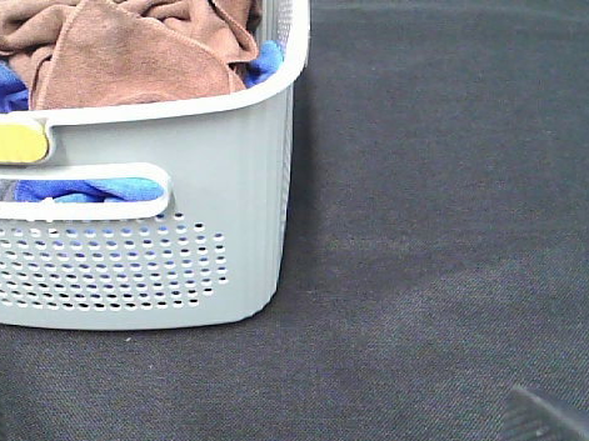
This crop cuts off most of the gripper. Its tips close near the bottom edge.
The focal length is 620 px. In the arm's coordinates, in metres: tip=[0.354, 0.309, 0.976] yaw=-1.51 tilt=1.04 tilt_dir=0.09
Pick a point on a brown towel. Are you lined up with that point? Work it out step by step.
Brown towel: pixel (106, 50)
Spot straight below the gripper: below the image
Error right in the image ≈ -0.111 m
Error up in the image ≈ 0.358 m
Image right, in the arm's axes = (cos(yaw), sin(yaw)) = (cos(-1.51), sin(-1.51)) = (0.061, -0.998)
Image up, in the arm's axes = (-sin(yaw), cos(yaw)) = (0.998, 0.061)
Move = error right × image right + error up × image up = -0.111 × (0.061, -0.998) + 0.358 × (0.998, 0.061) = (0.351, 0.133) m
New position = tip + move = (0.354, 0.309) + (0.351, 0.133) = (0.705, 0.442) m
Length of the move = √(0.351² + 0.133²) = 0.375 m
Lined up (within 0.02 m)? 0.375 ≥ 0.02, so no
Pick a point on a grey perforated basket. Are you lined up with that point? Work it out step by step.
Grey perforated basket: pixel (106, 262)
Spot straight below the gripper: below the image
Error right in the image ≈ -0.092 m
Error up in the image ≈ 0.181 m
Image right, in the arm's axes = (cos(yaw), sin(yaw)) = (cos(-1.51), sin(-1.51)) = (0.061, -0.998)
Image up, in the arm's axes = (-sin(yaw), cos(yaw)) = (0.998, 0.061)
Move = error right × image right + error up × image up = -0.092 × (0.061, -0.998) + 0.181 × (0.998, 0.061) = (0.175, 0.103) m
New position = tip + move = (0.354, 0.309) + (0.175, 0.103) = (0.529, 0.412) m
Length of the move = √(0.175² + 0.103²) = 0.203 m
Lined up (within 0.02 m)? 0.203 ≥ 0.02, so no
